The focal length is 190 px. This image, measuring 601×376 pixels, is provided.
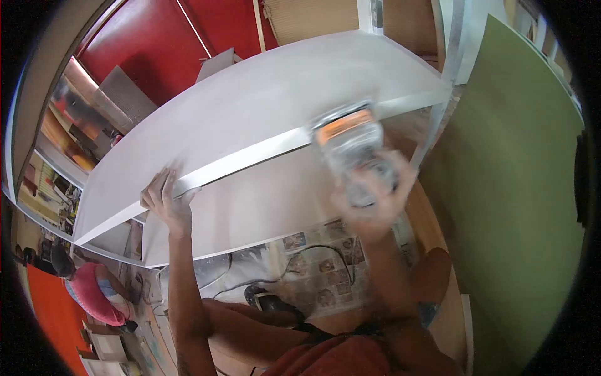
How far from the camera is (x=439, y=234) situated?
2.188 feet

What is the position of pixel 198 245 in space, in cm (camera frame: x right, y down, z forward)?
(-48.5, 32.2, 81.3)

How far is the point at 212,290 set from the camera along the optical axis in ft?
2.550

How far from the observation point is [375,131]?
22.6 cm

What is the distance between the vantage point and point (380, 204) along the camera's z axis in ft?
0.660

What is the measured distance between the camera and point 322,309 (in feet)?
2.160

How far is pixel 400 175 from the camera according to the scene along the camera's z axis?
0.208m

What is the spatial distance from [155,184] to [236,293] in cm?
69.0

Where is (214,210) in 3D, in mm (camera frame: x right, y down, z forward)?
(-396, 146, 850)

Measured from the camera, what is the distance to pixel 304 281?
73.8cm

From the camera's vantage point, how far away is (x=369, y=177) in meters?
0.197

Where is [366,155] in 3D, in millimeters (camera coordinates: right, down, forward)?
(87, -32, 231)

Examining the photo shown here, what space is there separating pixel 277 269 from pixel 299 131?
68.8cm

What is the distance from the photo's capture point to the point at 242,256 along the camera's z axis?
0.826 m
